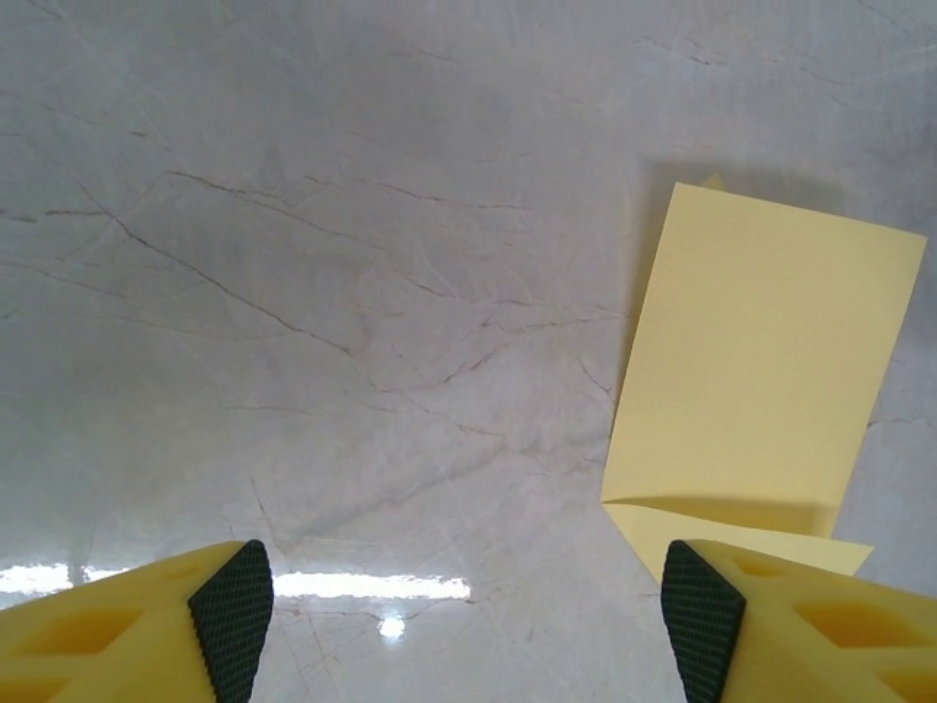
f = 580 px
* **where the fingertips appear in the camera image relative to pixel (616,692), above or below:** above
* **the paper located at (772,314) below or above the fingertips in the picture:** above
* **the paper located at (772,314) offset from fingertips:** 4 inches right, 0 inches up, 4 inches forward
